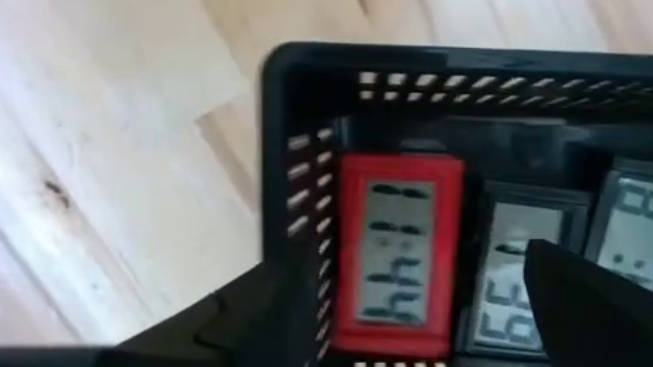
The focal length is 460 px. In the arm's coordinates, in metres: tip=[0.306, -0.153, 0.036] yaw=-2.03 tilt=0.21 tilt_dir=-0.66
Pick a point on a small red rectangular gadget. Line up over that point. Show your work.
Small red rectangular gadget: pixel (398, 255)
Spot straight below the gripper: (411, 227)
Error right in the image ≈ -0.004 m
Error up in the image ≈ -0.008 m
Image right, in the arm's axes = (cos(yaw), sin(yaw)) = (cos(-2.03), sin(-2.03)) = (-0.443, -0.896)
Image up, in the arm's axes = (-sin(yaw), cos(yaw)) = (0.896, -0.443)
Move = error right × image right + error up × image up = -0.004 × (-0.443, -0.896) + (-0.008) × (0.896, -0.443) = (-0.005, 0.007) m
Target = tip + move = (0.306, -0.153) + (-0.005, 0.007) = (0.301, -0.146) m
Distance to move = √((-0.005)² + 0.007²) = 0.009 m
Lined up already (within 0.02 m)? 0.009 < 0.02, so yes
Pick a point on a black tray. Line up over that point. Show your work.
Black tray: pixel (493, 65)
Spot straight below the gripper: (411, 227)
Error right in the image ≈ 0.012 m
Error up in the image ≈ 0.044 m
Image right, in the arm's axes = (cos(yaw), sin(yaw)) = (cos(-2.03), sin(-2.03)) = (-0.443, -0.896)
Image up, in the arm's axes = (-sin(yaw), cos(yaw)) = (0.896, -0.443)
Move = error right × image right + error up × image up = 0.012 × (-0.443, -0.896) + 0.044 × (0.896, -0.443) = (0.034, -0.030) m
Target = tip + move = (0.306, -0.153) + (0.034, -0.030) = (0.340, -0.183) m
Distance to move = √(0.034² + (-0.030)²) = 0.045 m
Lined up already (within 0.02 m)? 0.045 ≥ 0.02, so no
